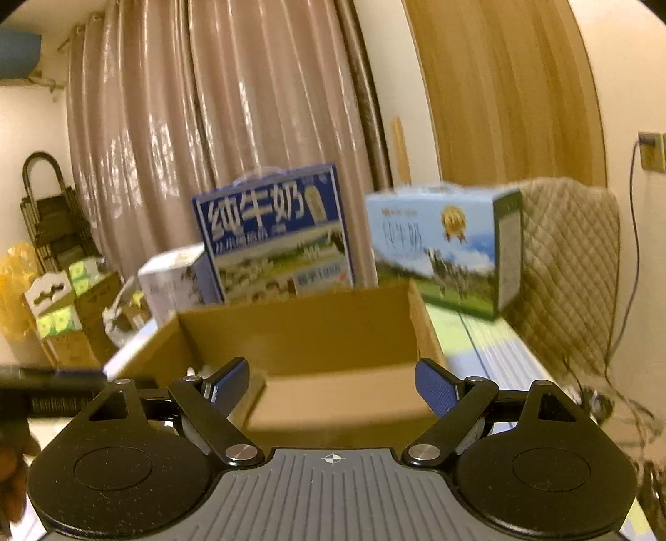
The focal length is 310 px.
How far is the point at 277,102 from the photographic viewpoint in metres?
1.255

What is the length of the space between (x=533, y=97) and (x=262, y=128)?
1164 mm

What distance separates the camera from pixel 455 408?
74 mm

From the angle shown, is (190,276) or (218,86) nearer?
(190,276)

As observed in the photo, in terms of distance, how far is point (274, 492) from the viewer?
0.151ft

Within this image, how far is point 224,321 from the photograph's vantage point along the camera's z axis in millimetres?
400

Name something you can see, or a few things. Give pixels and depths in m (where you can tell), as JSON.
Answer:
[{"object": "box", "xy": [300, 329], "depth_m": 0.395}, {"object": "floor", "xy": [15, 352]}]

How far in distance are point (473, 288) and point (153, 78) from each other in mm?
1753

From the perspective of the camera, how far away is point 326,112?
1.247m

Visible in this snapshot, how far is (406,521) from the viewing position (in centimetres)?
3.9

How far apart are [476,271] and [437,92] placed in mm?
381

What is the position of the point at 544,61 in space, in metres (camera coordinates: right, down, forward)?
(0.494, -0.528, 0.448)

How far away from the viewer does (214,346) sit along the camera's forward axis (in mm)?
418

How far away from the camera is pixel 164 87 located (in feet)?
3.919

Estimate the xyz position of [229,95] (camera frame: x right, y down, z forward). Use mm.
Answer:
(-501, -932, 1246)

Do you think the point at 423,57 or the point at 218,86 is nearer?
the point at 423,57

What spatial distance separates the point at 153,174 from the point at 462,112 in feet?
4.975

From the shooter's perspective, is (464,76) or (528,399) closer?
(528,399)
